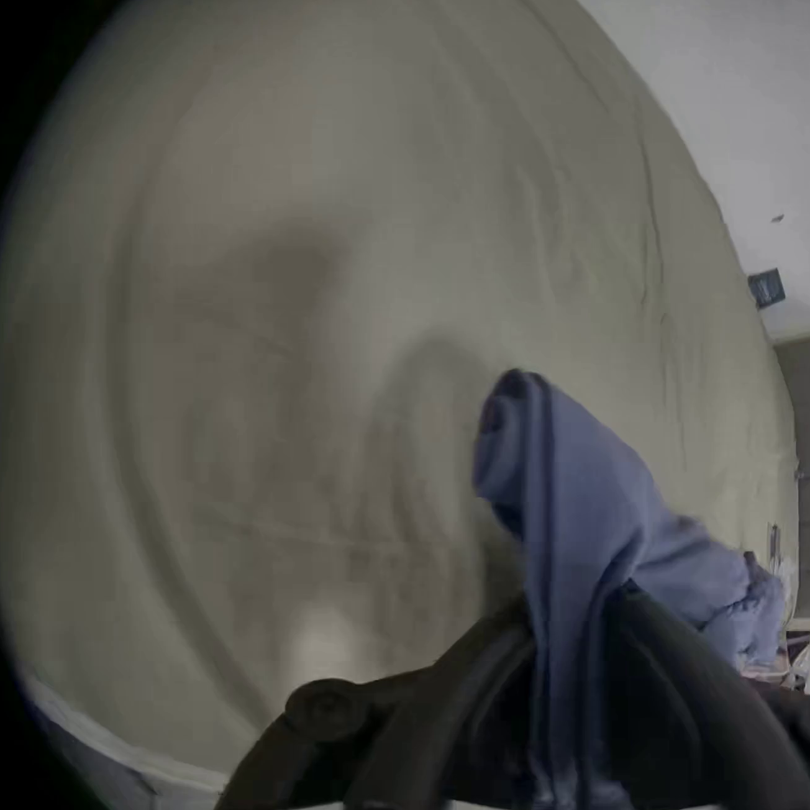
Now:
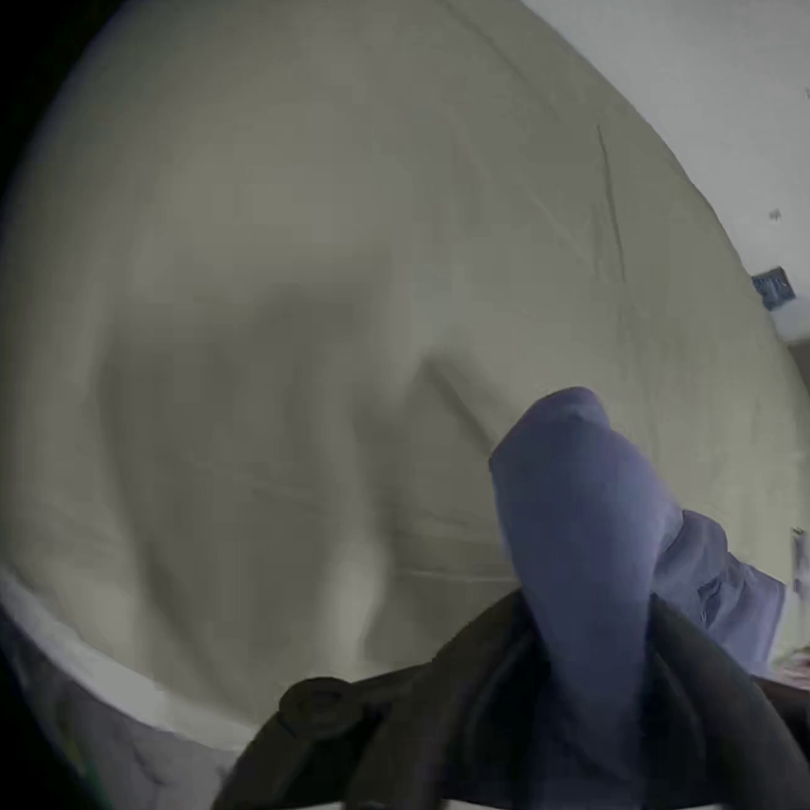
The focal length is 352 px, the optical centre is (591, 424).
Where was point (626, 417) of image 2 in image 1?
[663, 430]
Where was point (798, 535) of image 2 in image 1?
[773, 530]
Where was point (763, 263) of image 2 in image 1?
[761, 264]
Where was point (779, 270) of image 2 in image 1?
[775, 272]
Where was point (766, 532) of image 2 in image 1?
[752, 530]
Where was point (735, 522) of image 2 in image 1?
[732, 523]
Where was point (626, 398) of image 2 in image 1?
[663, 412]
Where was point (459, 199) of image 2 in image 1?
[534, 199]
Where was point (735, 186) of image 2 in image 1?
[743, 186]
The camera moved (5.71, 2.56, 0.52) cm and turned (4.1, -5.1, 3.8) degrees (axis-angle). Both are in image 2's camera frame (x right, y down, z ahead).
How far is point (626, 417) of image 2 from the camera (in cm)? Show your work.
Same point in image 1: (663, 430)
Lens distortion: small
Corrected for the turn = (663, 430) rotated by (-4.1, 5.1, -3.8) degrees = (698, 450)
Parallax in x = 698 - 626 = 72 px
Pixels from centre = 698 - 591 = 107 px
Depth = (focal length · move right - pixels from centre · move ahead) / parallax = (352 · 5.71 - 107 · 0.52) / 72 = (2009.92 - 55.64) / 72 = 1954.28 / 72 = 27.1 cm
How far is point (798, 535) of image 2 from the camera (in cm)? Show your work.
Same point in image 1: (773, 530)
Lens distortion: too large to triangulate
Depth ≈ 71.9 cm
